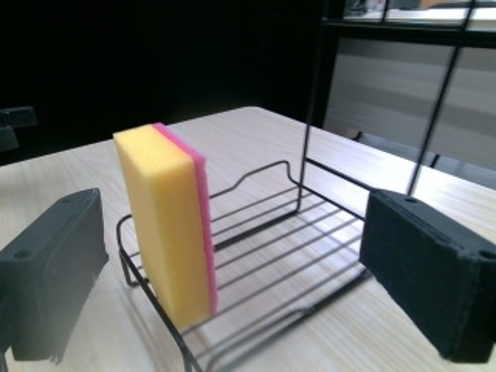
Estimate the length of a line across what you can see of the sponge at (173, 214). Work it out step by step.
Actual span ~ 12.3 cm
Opposite edges: (153, 124), (198, 319)
Span in pixels = sqrt((198 - 153)**2 + (319 - 124)**2) = 200 px
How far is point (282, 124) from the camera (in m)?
0.599
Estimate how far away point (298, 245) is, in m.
0.316
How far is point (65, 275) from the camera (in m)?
0.074
